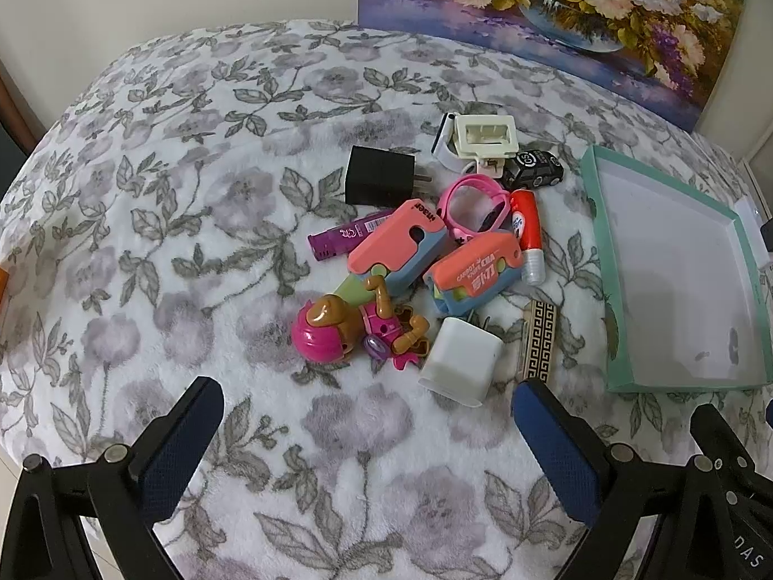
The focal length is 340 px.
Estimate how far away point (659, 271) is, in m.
0.241
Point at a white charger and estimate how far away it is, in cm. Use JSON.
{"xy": [460, 363], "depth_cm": 19.3}
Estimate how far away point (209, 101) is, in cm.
33.9
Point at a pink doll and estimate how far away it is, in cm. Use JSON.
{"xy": [336, 325], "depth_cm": 18.9}
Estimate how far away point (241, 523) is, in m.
0.171
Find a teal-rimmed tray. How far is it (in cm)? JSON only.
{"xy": [598, 210], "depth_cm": 24.7}
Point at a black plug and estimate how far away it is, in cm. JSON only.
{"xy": [380, 175], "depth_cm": 24.9}
